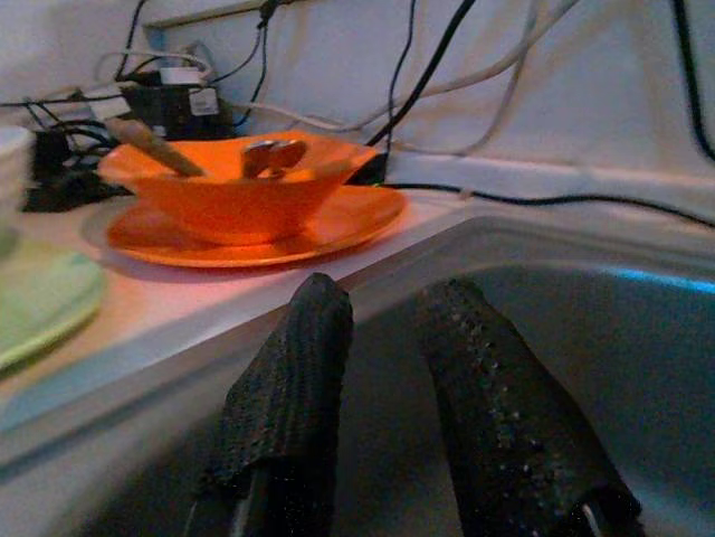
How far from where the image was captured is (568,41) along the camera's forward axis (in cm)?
33.9

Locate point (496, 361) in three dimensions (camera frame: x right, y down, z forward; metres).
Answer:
(0.022, 0.015, 0.068)

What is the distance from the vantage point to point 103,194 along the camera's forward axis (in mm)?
463

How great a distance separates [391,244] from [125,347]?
0.18m

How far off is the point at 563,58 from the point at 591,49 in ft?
0.07

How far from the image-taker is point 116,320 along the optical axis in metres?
0.22

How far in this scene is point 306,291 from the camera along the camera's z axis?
0.10 metres

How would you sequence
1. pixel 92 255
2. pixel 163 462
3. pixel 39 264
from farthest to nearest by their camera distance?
pixel 92 255 → pixel 39 264 → pixel 163 462

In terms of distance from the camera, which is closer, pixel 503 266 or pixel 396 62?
pixel 503 266

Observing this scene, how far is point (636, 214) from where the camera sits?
34.0 cm

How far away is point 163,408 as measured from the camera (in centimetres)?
16.4

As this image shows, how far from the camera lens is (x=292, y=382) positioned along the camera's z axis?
0.219ft

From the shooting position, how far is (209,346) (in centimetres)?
20.2

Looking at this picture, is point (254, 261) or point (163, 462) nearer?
point (163, 462)

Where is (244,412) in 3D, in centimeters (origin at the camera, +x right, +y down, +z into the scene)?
(-1.6, 2.2, 6.5)

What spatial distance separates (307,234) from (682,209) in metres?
0.27

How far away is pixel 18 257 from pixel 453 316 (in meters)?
0.28

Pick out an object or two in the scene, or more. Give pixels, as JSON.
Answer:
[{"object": "orange bowl", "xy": [223, 185]}]
